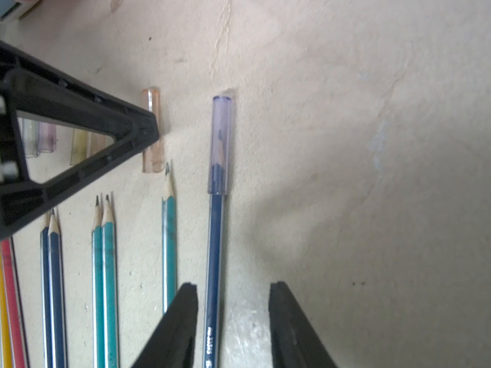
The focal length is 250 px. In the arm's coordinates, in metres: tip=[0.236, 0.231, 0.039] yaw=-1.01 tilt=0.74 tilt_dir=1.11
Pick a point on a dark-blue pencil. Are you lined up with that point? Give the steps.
Dark-blue pencil: pixel (216, 246)
Spot straight below the gripper: (260, 280)
Error right in the image ≈ -0.023 m
Error up in the image ≈ 0.013 m
Image right, in the arm's axes = (cos(yaw), sin(yaw)) = (cos(-1.01), sin(-1.01)) = (0.532, -0.847)
Image up, in the arm's axes = (-sin(yaw), cos(yaw)) = (0.847, 0.532)
Move = error right × image right + error up × image up = -0.023 × (0.532, -0.847) + 0.013 × (0.847, 0.532) = (-0.001, 0.026) m
Goal = tip + move = (0.236, 0.231) + (-0.001, 0.026) = (0.235, 0.257) m
Distance to move = √((-0.001)² + 0.026²) = 0.026 m
Lined up (within 0.02 m)? 0.026 ≥ 0.02, so no
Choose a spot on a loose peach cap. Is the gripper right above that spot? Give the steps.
Loose peach cap: pixel (152, 158)
Spot straight below the gripper: (260, 280)
Error right in the image ≈ -0.068 m
Error up in the image ≈ 0.058 m
Image right, in the arm's axes = (cos(yaw), sin(yaw)) = (cos(-1.01), sin(-1.01)) = (0.532, -0.847)
Image up, in the arm's axes = (-sin(yaw), cos(yaw)) = (0.847, 0.532)
Move = error right × image right + error up × image up = -0.068 × (0.532, -0.847) + 0.058 × (0.847, 0.532) = (0.013, 0.088) m
Goal = tip + move = (0.236, 0.231) + (0.013, 0.088) = (0.249, 0.319) m
Distance to move = √(0.013² + 0.088²) = 0.089 m
Lined up (within 0.02 m)? 0.089 ≥ 0.02, so no
